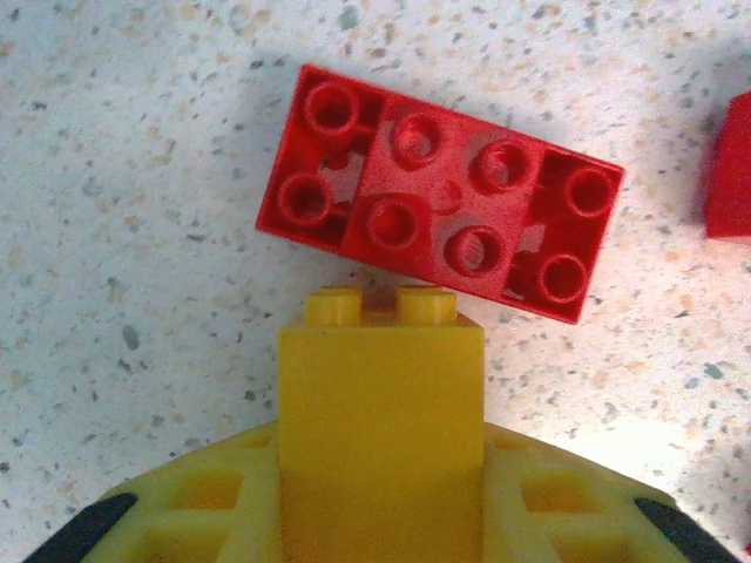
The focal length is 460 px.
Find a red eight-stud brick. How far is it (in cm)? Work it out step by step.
Position in the image: (440, 241)
Opposite edges: (279, 145), (600, 246)
Span in pixels = √((600 - 279)² + (246 - 145)²) = 337 px
Real span ≈ 6.3 cm
Distance = focal length · real span / span in pixels = 460 · 6.3 / 337 = 8.6 cm
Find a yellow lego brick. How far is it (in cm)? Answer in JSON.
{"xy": [381, 399], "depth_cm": 6.9}
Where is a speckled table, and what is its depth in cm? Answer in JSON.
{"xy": [117, 176], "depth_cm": 9.9}
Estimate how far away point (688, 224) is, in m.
0.106
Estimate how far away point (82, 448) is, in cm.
10.2
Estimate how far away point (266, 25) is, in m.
0.098
